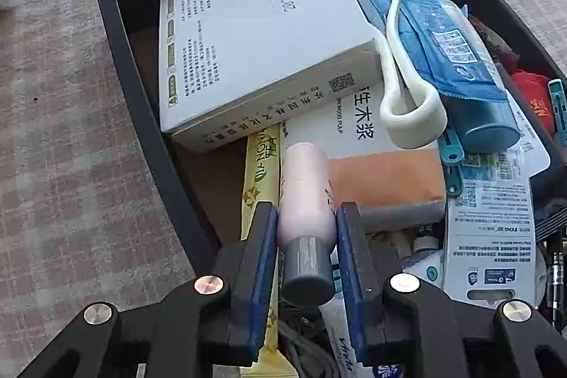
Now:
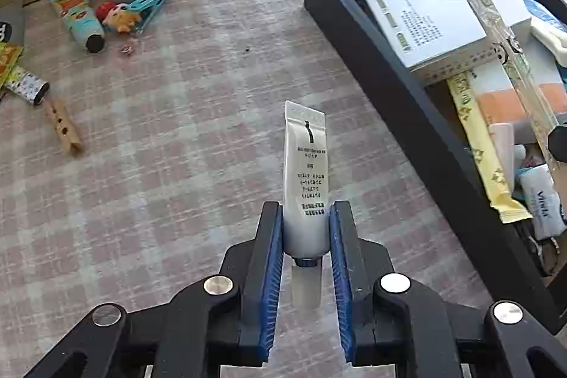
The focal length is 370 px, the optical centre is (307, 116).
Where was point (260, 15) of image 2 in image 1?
[60, 52]
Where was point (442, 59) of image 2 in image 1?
[220, 114]
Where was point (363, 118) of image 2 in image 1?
[138, 187]
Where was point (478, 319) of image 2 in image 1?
on the gripper
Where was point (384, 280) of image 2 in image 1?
on the gripper
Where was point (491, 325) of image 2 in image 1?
on the gripper
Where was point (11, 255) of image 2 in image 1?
out of view
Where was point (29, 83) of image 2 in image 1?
out of view
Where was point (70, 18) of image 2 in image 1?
out of view
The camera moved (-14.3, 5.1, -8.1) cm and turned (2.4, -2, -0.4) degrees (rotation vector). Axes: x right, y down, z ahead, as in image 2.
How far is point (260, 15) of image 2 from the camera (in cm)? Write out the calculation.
In image 1: (60, 52)
Lens distortion: too large to triangulate
Estimated depth ≈ 33.1 cm
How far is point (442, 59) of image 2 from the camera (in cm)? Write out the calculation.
In image 1: (220, 114)
Lens distortion: too large to triangulate
Estimated depth ≈ 26.5 cm
